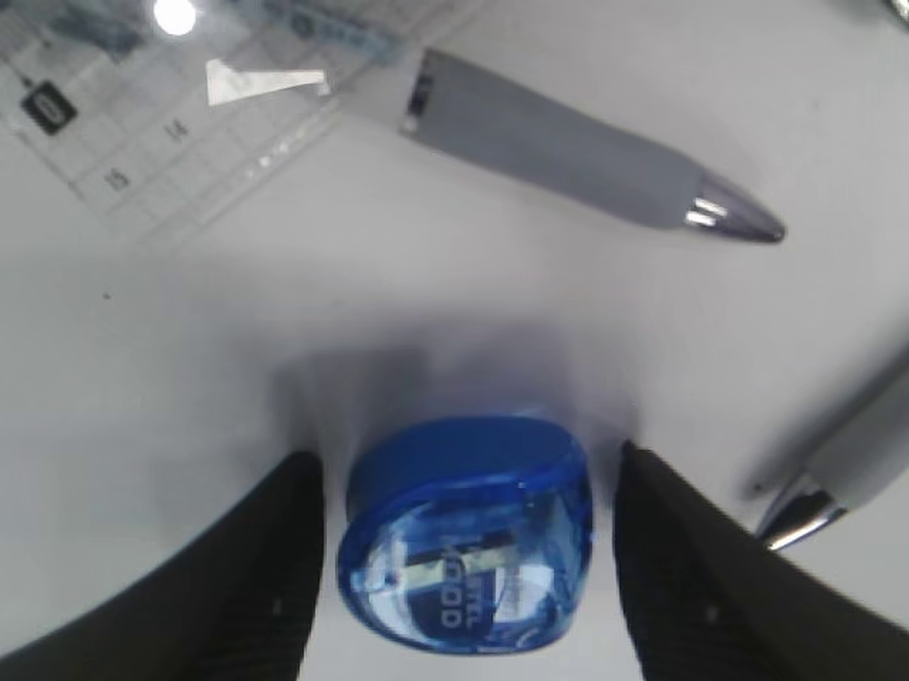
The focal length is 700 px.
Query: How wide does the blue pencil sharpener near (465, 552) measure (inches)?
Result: My estimate is 1.5in.
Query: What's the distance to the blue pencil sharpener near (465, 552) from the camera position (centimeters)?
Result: 10.1cm.
